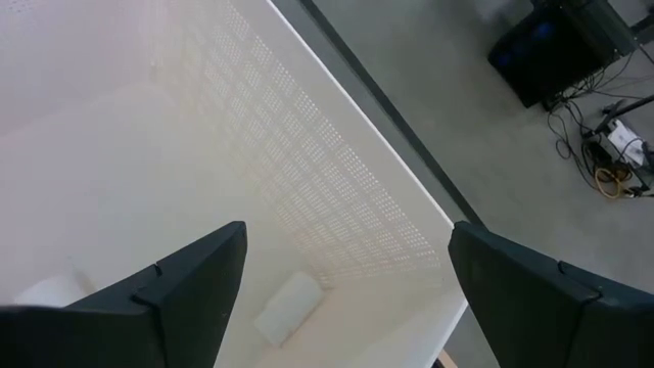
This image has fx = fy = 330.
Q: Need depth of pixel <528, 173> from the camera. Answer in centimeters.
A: 200.7 centimeters
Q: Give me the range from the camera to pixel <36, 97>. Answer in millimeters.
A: 292 millimeters
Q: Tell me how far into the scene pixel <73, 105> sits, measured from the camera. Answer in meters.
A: 0.325 meters
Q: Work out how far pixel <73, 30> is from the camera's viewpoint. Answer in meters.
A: 0.271 meters
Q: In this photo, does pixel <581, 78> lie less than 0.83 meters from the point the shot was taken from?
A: no
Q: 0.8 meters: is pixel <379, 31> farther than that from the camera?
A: yes
